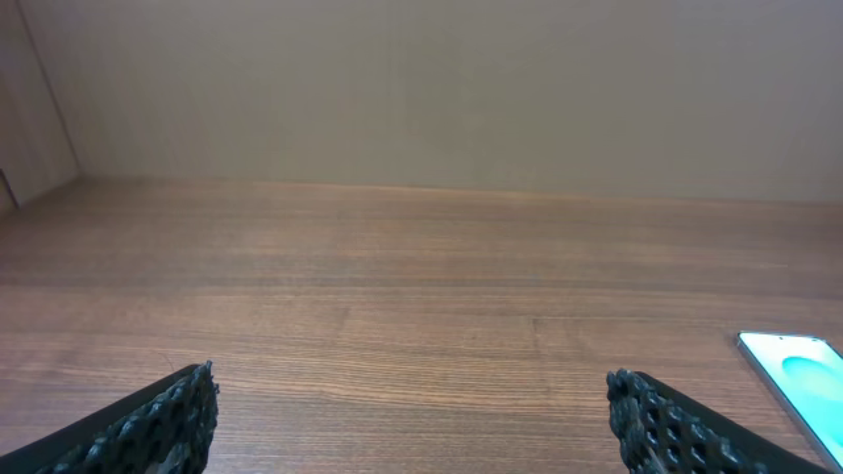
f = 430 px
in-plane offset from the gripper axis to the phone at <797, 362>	11.6 inches right, 6.4 inches down
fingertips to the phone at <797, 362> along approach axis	7.3 inches
